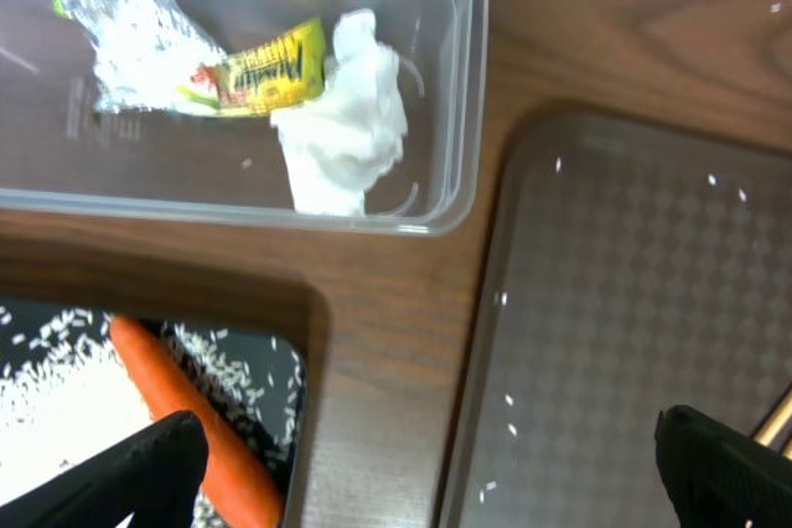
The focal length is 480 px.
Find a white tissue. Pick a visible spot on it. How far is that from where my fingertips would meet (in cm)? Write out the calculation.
Where the fingertips would meet: pixel (427, 433), depth ≈ 9.5 cm
White tissue: pixel (342, 132), depth ≈ 26.1 cm
Forward = object depth − fingertip depth = 26.1 − 9.5 = 16.6 cm
Right of the fingertips ≈ -4.8 cm
Down from the fingertips ≈ -10.6 cm
Total distance = √(forward² + right² + down²) = √(16.6² + (-4.8)² + (-10.6)²) = 20.3 cm
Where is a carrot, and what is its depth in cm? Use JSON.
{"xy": [241, 490], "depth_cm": 24.7}
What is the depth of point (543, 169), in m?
0.291
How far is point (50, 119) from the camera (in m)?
0.267
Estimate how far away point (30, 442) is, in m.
0.260
